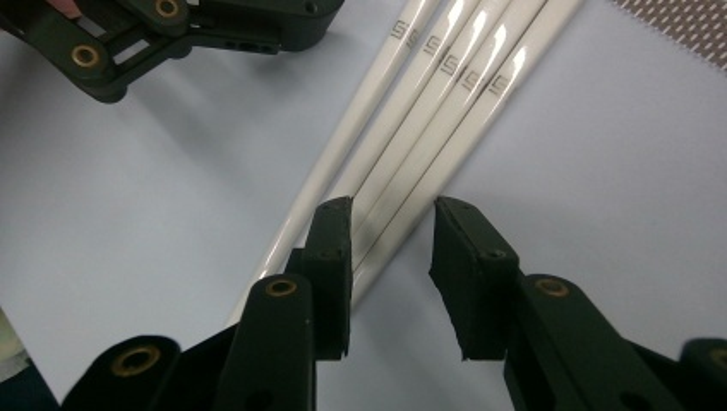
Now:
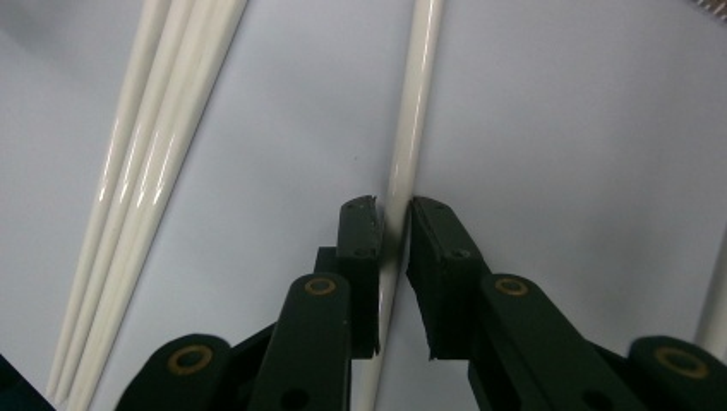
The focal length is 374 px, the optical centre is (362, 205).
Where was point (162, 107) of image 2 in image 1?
hidden
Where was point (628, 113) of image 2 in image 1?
out of view
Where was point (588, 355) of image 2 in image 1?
on the gripper
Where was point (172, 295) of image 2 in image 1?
out of view
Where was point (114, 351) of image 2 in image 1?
out of view
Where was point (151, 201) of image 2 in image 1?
hidden
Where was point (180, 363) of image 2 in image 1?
on the gripper
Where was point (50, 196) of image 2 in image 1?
[180, 295]
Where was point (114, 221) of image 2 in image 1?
hidden
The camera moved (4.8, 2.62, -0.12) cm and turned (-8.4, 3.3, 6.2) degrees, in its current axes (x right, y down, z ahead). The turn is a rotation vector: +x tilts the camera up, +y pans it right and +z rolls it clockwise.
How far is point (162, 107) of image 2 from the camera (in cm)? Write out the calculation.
In image 1: hidden, so can't triangulate
Depth by eye ≈ 12.2 cm
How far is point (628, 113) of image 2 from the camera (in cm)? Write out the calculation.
In image 1: out of view, so can't triangulate
Depth by eye ≈ 8.8 cm
